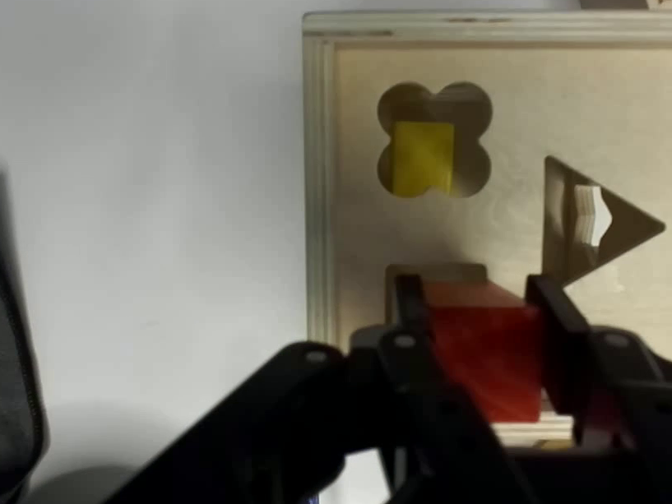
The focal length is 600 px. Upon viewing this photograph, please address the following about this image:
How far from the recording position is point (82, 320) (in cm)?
34.4

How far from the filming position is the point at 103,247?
34.0 centimetres

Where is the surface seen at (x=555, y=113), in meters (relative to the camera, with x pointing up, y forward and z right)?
(0.045, 0.192, 0.071)

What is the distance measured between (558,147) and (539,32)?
0.037 m

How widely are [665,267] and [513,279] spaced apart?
0.052 metres

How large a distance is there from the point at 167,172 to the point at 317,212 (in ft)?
0.549

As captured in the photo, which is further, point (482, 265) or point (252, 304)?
point (252, 304)

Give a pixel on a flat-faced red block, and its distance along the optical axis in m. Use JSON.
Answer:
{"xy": [488, 359], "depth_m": 0.144}

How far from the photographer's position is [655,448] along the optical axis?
0.283ft

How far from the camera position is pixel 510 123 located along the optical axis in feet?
0.634

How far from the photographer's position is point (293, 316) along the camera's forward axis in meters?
0.342

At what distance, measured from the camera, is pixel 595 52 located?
0.619ft

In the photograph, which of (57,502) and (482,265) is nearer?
(482,265)

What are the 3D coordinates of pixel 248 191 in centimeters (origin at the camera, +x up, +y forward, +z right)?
(3.3, 33.6, -4.8)

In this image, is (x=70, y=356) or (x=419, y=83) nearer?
(x=419, y=83)

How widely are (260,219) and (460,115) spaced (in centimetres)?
16.5

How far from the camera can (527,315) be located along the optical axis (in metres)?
0.148

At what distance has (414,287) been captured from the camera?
155mm
